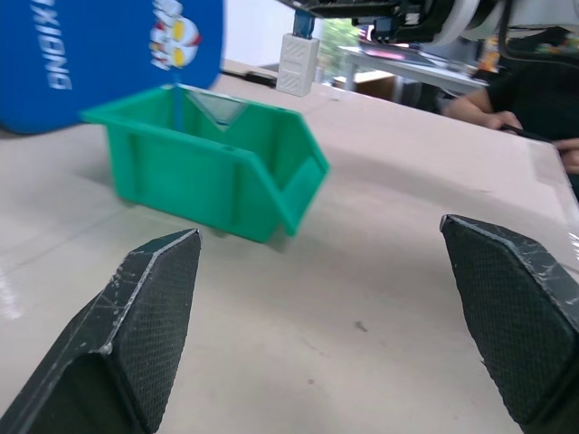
[request] Does the spot at 183,31 or the spot at 340,391 sit farther from the camera?
[reply] The spot at 183,31.
[request] I'd like the distance from the camera to the spot at 394,209. A rough figure will do.
[reply] About 14 inches.
[request] Estimate depth: the spot at 529,28. A rough figure will do.
[reply] About 10 inches.
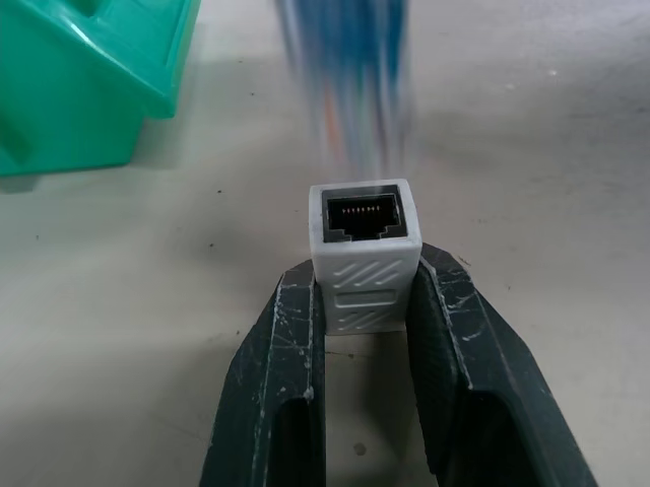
[request] Does the white coupler at 364,254 or the spot at 266,113 sit farther from the camera?
[reply] The spot at 266,113.
[request] I'd like the distance from the camera to the spot at 362,428. A rough figure will do.
[reply] About 3 inches.
[request] Estimate depth: the spot at 321,273. A rough figure will do.
[reply] About 3 inches.
